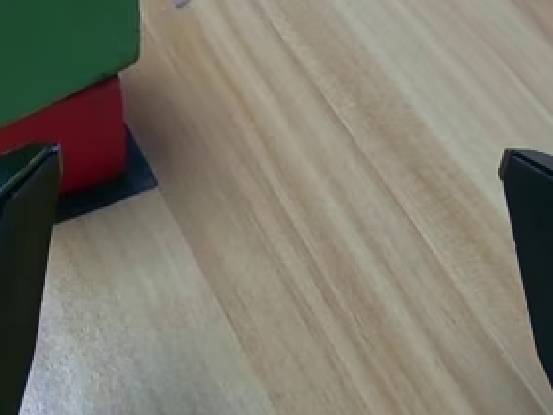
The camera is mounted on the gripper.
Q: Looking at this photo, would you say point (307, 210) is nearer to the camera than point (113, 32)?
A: No
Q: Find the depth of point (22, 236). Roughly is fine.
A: Approximately 11 centimeters
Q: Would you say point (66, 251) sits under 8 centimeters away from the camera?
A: No
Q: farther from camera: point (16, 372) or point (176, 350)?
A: Point (176, 350)
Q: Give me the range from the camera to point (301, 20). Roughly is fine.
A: Approximately 25 centimeters
